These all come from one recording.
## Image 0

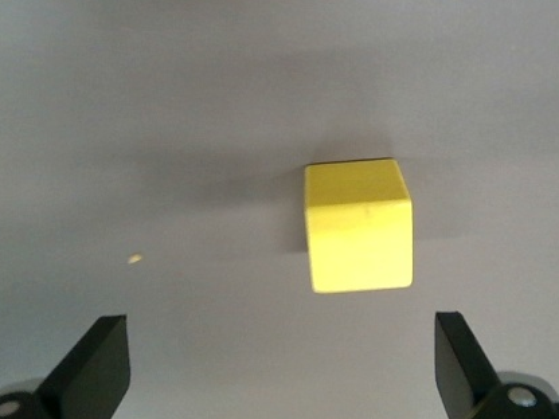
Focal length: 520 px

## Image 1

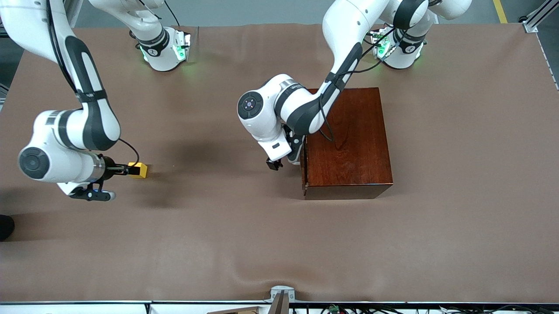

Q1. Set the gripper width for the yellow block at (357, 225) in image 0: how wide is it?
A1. 5.1 centimetres.

